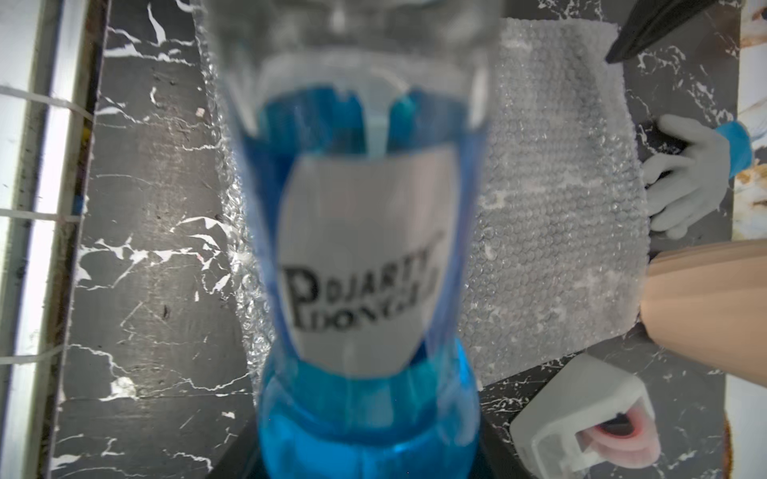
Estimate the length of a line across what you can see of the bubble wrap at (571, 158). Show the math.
True size ≈ 35.1 cm
Opposite edges: (543, 362), (591, 21)
Size in the image = √((591 − 543)² + (362 − 21)²) = 344 px
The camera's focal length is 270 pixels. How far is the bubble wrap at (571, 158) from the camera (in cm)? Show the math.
Distance from the camera = focal length × true size / size in the image = 270 × 35.1 / 344 = 27.5 cm
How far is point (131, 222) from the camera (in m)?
0.168
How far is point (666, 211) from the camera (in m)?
0.303
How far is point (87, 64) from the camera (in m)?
0.164
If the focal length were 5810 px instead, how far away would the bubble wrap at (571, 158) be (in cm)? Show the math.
Distance from the camera = focal length × true size / size in the image = 5810 × 35.1 / 344 = 592.8 cm
